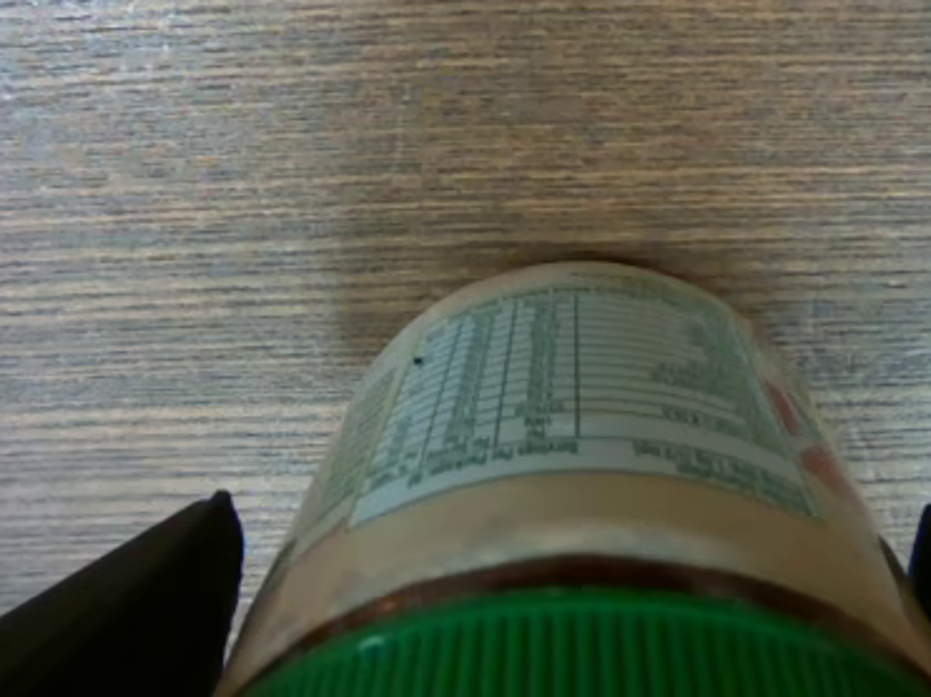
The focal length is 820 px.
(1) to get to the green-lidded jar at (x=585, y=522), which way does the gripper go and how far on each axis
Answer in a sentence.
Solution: It's 0.001 metres to the right, 0.025 metres up and 0.024 metres back.
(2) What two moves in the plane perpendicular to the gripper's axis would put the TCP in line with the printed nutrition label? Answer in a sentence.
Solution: 0.001 metres to the right and 0.025 metres up should do it.
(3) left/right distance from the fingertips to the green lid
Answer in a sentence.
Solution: It comes to 0.003 metres to the left.
